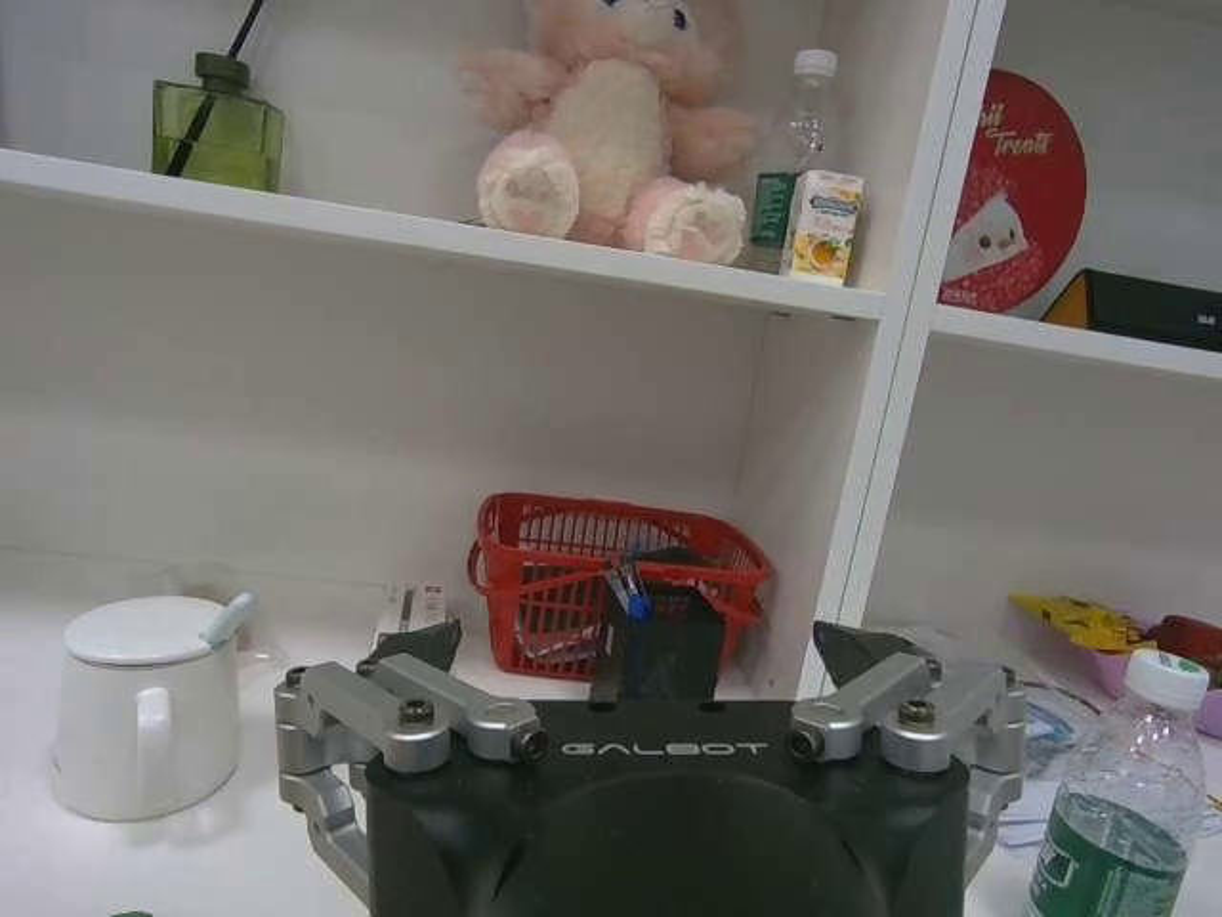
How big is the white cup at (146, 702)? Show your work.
True span ≈ 12.1 cm
Endpoints: (146, 598), (146, 818)
Span in the image = 818 - 598 = 220 px
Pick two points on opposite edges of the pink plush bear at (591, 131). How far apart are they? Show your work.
True span ≈ 20.4 cm
Endpoints: (503, 131), (755, 131)
Span in the image = 755 - 503 = 252 px
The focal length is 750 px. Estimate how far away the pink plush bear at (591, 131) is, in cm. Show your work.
Depth = focal length · true span / span in the image = 750 · 20.4 / 252 = 60.7 cm
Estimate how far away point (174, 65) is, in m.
0.640
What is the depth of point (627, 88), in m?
0.582
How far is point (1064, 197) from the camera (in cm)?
67.5
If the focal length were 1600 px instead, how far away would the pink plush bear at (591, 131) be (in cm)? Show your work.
Depth = focal length · true span / span in the image = 1600 · 20.4 / 252 = 129.5 cm
